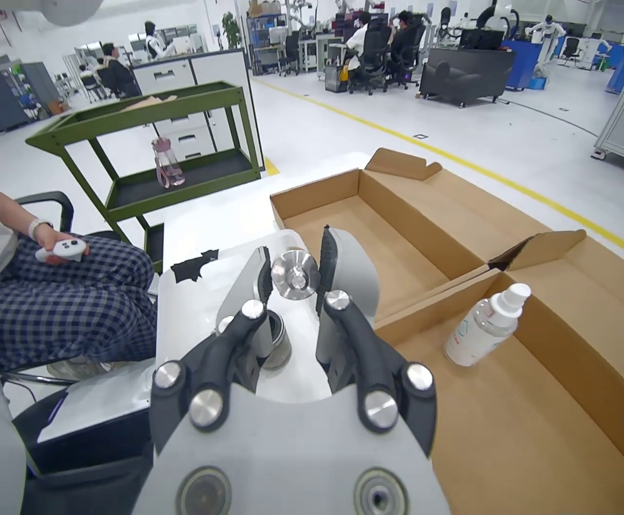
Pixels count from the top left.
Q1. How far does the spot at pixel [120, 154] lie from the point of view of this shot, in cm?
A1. I'd say 273 cm.

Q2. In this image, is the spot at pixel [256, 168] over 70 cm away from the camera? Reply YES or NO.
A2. YES.

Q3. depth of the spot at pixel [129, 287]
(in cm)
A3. About 62 cm from the camera.

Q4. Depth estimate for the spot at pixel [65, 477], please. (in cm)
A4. 42 cm from the camera.

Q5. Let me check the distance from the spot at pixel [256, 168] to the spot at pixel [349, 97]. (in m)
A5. Somewhere around 3.48 m.

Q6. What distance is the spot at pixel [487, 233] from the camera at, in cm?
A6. The depth is 38 cm.

